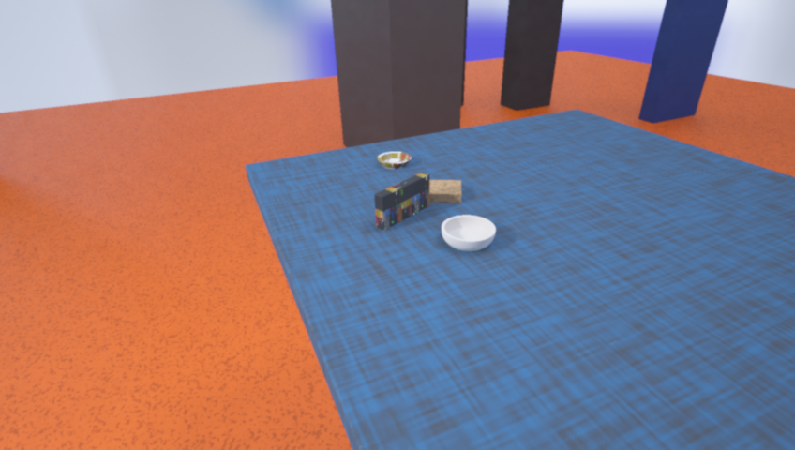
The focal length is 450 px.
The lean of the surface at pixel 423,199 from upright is 0°.
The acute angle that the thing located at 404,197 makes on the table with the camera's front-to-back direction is 44°.
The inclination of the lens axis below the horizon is 29°.
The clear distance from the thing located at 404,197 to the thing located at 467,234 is 2 inches.
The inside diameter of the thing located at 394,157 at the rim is 2 inches.
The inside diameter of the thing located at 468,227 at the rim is 2 inches.
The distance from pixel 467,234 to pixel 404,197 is 4 inches.
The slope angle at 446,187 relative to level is 0°.
